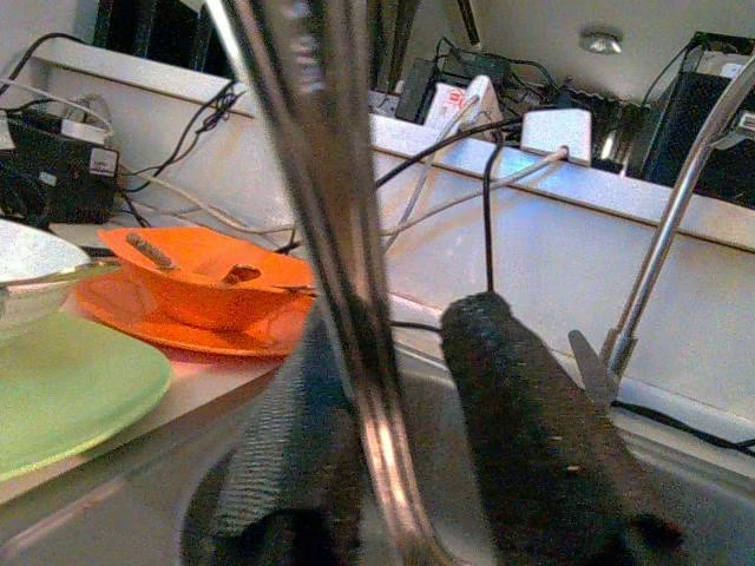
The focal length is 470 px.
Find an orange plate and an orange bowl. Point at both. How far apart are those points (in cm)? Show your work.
Orange plate: at (113, 300), depth ≈ 38.1 cm
Orange bowl: at (192, 294), depth ≈ 35.9 cm
Offset across the image ≈ 7.3 cm
Depth offset = 38.1 - 35.9 = 2.2 cm
Total distance = √(offset across the image² + depth offset²) = √(7.3² + 2.2²) = 7.6 cm
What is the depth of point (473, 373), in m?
0.084
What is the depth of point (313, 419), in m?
0.065
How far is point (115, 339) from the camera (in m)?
0.304
